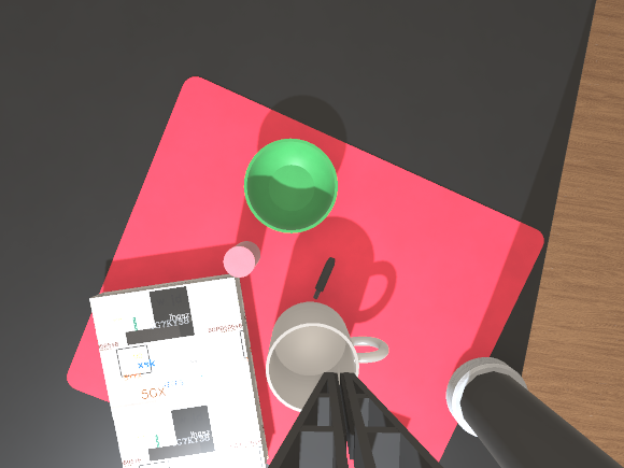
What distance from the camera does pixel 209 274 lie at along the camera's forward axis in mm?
415

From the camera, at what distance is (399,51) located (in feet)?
1.333

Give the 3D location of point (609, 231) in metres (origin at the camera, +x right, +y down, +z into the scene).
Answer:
(1.100, -0.007, 1.365)

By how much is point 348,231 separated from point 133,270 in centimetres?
24.6

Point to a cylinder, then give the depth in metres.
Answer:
(241,259), 0.361 metres

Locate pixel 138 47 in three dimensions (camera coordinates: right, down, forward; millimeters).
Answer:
(-188, -201, 395)

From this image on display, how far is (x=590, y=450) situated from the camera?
277 millimetres

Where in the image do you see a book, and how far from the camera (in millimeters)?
(181, 383), 395 millimeters

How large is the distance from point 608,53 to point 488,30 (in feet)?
4.317

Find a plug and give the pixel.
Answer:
(324, 277)

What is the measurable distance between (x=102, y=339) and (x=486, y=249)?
0.437 metres

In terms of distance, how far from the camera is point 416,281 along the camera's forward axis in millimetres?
425

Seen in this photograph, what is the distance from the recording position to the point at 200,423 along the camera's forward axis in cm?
39.9

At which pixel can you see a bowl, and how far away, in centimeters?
(291, 185), 40.7 centimeters

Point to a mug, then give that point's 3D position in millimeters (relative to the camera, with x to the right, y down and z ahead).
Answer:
(312,352), at (0, 137, 422)

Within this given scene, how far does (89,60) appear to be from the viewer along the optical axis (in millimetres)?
394

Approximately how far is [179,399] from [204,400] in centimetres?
2.8

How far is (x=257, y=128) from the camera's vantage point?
0.405m

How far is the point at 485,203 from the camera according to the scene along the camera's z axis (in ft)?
1.387
